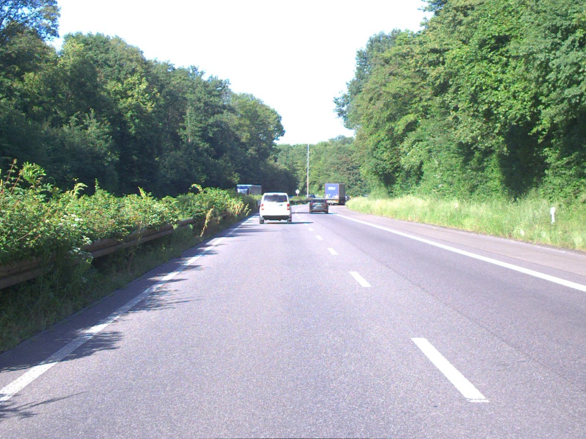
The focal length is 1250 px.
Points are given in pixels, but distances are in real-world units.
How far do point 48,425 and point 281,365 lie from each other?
3284mm

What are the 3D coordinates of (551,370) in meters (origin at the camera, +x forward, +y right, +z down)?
(10.83, 2.22, 1.29)

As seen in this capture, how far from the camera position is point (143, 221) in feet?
82.1

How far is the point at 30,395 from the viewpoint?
9.38 metres

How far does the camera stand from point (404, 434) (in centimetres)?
796

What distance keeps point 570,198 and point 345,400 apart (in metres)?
41.4

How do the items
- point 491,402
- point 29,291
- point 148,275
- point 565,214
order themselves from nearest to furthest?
1. point 491,402
2. point 29,291
3. point 148,275
4. point 565,214

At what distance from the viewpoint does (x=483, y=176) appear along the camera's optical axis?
75907 millimetres

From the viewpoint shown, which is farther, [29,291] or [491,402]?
[29,291]

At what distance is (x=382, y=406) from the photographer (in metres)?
8.98

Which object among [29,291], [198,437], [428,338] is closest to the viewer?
[198,437]

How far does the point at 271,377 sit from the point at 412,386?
1192 mm

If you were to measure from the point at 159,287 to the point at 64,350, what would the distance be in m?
7.99

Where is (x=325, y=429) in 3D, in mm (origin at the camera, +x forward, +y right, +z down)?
(8167, 210, 1356)

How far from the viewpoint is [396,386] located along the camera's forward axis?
10.0 meters

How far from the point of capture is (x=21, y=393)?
372 inches

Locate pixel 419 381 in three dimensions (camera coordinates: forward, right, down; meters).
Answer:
(10.19, 1.03, 1.31)

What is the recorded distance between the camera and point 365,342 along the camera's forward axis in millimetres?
12792

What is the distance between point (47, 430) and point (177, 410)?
1.15 m

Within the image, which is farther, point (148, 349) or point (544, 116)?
point (544, 116)

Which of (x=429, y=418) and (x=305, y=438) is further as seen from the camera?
(x=429, y=418)

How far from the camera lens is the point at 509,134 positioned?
59.7m

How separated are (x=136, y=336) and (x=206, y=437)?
5667 millimetres
